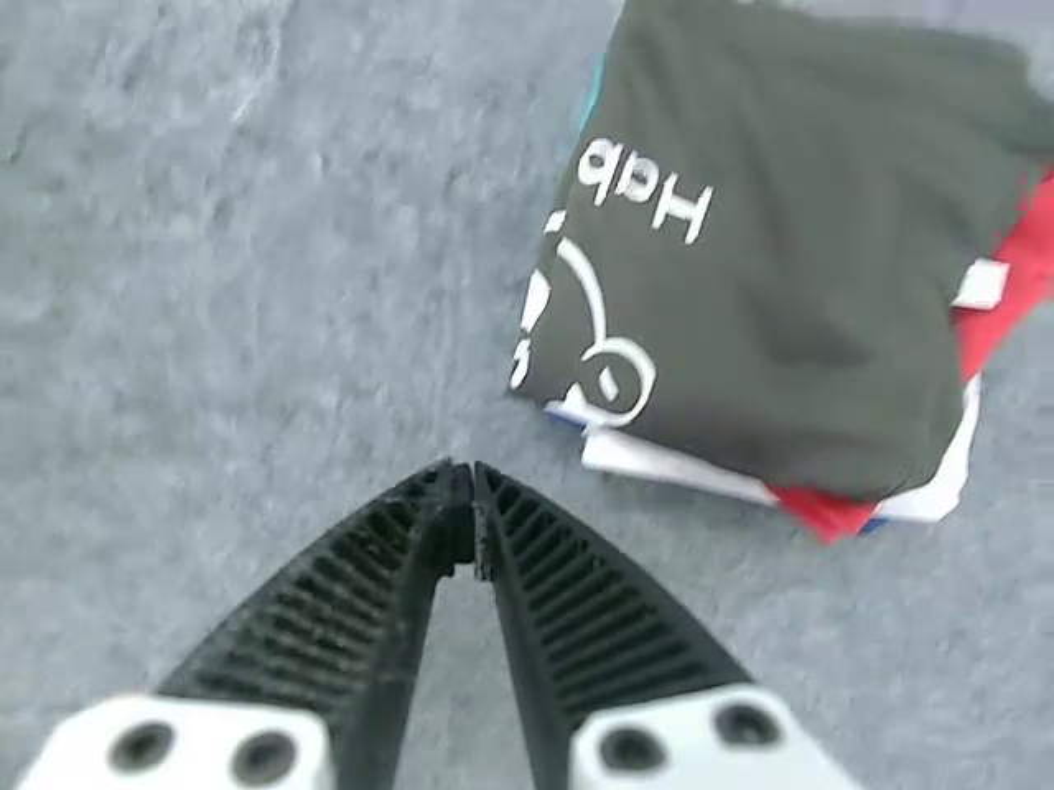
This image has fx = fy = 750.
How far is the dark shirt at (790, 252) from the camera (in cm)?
26.2
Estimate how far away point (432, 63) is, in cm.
29.5
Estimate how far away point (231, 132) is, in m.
0.276
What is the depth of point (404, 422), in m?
0.290
